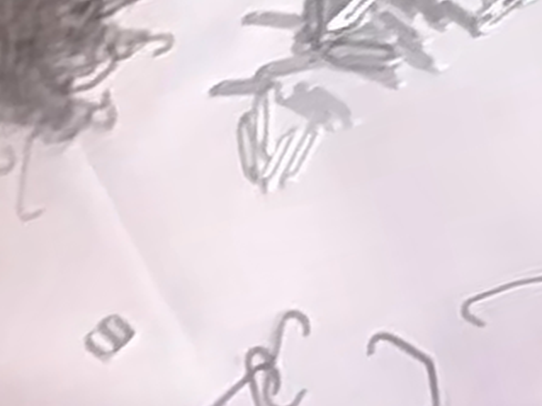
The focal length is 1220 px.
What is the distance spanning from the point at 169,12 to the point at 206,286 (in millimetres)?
141

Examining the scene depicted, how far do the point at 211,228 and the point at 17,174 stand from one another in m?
0.096

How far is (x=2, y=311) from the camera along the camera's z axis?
547 millimetres

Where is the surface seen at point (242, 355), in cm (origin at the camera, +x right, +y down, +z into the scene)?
(-1.2, 6.6, 52.7)

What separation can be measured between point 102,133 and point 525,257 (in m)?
0.203

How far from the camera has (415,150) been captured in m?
0.561

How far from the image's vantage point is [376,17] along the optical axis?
585 millimetres

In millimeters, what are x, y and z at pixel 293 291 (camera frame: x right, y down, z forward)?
(10, 39, 537)

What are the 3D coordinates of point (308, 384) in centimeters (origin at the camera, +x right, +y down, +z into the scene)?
(1.6, 7.7, 51.8)

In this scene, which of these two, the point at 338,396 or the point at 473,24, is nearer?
the point at 338,396

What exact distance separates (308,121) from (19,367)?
170 mm

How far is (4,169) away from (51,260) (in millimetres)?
53

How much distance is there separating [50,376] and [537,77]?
0.857 feet

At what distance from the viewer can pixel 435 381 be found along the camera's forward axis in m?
0.515

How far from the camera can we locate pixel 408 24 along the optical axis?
0.584 m

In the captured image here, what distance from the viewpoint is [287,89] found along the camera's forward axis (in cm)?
57.6

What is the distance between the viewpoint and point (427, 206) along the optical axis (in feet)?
1.812

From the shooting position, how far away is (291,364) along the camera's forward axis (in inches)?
20.60

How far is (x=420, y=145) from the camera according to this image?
56.2 cm
